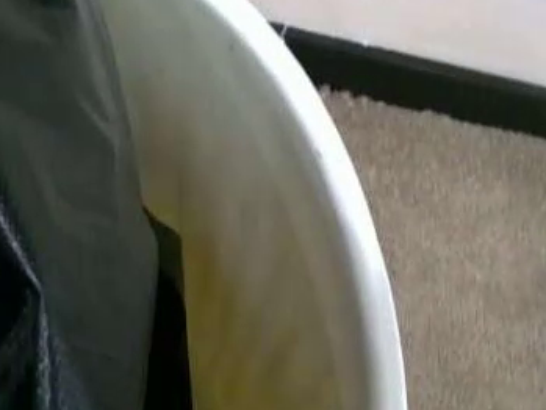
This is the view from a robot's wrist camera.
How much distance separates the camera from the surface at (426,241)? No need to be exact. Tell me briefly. Estimated at 47 cm.
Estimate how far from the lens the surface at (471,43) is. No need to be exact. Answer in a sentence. The surface at (471,43) sits about 46 cm away.
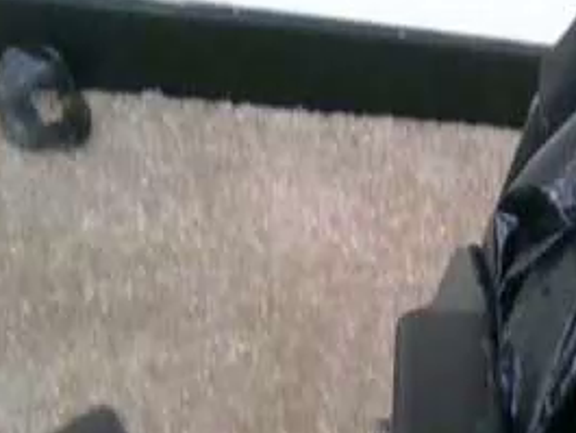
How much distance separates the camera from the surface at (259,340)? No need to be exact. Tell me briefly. Estimated at 38 cm.
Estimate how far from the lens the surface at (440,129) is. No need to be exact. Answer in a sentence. The surface at (440,129) sits about 49 cm away.
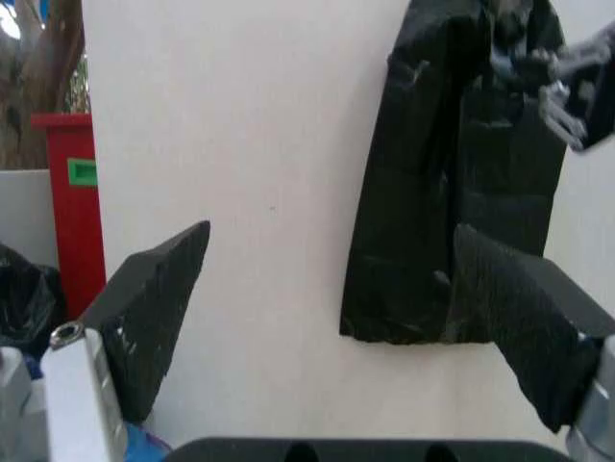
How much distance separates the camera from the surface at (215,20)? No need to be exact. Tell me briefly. Estimated at 45 cm.
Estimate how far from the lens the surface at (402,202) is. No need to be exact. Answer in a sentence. The surface at (402,202) sits about 47 cm away.
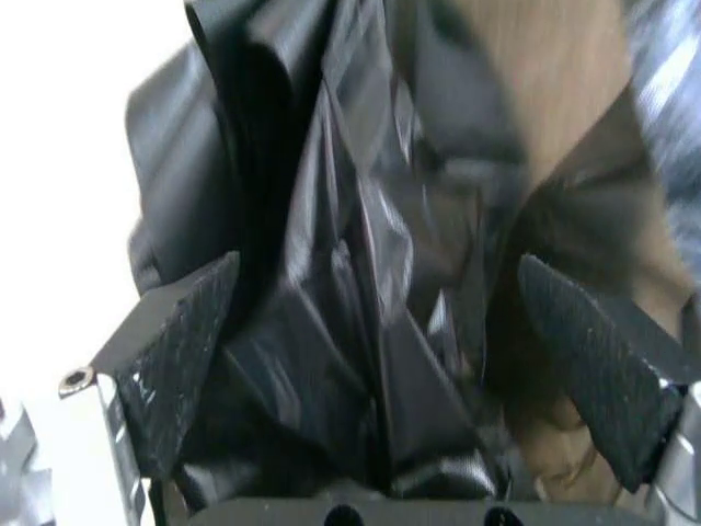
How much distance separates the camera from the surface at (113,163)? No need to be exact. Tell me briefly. Estimated at 18 cm.
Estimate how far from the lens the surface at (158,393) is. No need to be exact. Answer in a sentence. The surface at (158,393) sits about 8 cm away.
